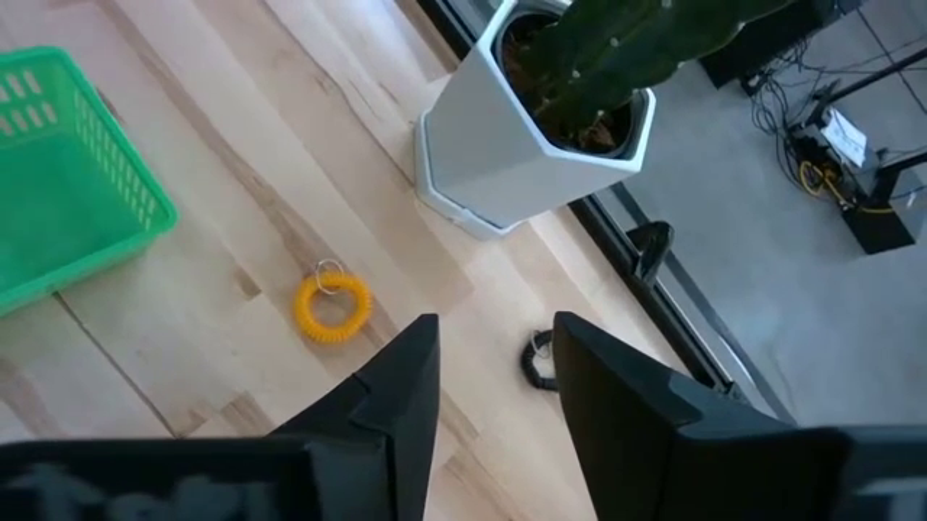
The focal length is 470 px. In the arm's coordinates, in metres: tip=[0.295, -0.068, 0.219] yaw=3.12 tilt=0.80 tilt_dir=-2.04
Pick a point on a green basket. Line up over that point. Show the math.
Green basket: at (89, 210)
Going straight down, the gripper lands at: (331, 391)
Offset right in the picture: about -0.152 m
Offset up in the picture: about 0.097 m
Picture right, in the arm's axes = (cos(yaw), sin(yaw)) = (cos(3.12), sin(3.12)) = (-1.000, 0.022)
Picture up, in the arm's axes = (-sin(yaw), cos(yaw)) = (-0.022, -1.000)
Move = offset right * picture right + offset up * picture up = -0.152 * (-1.000, 0.022) + 0.097 * (-0.022, -1.000) = (0.150, -0.100) m
New position = tip + move = (0.295, -0.068) + (0.150, -0.100) = (0.445, -0.168) m
Length of the move = sqrt(0.150^2 + (-0.100)^2) = 0.180 m
Already lined up (within 0.02 m)? 0.180 >= 0.02, so no
